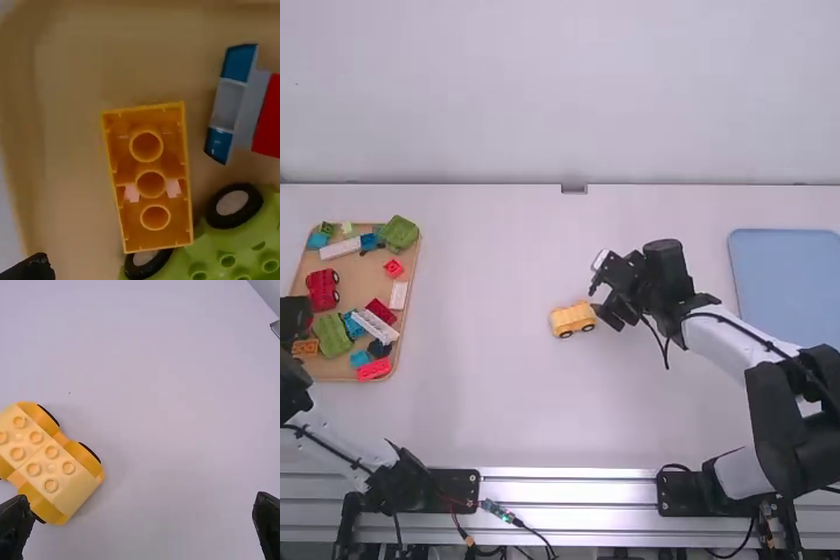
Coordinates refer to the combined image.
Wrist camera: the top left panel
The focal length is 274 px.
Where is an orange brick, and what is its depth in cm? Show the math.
Position in the image: (149, 164)
Edges: (141, 105), (161, 248)
Apparent size = sqrt((161 - 141)**2 + (248 - 105)**2) = 144 px
True size ~ 6.5 cm
Distance from the camera = focal length * true size / apparent size = 274 * 6.5 / 144 = 12.4 cm
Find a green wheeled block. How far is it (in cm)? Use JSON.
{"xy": [217, 276], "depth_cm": 14.0}
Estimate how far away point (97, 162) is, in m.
0.13
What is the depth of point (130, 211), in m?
0.12
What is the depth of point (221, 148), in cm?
12.4
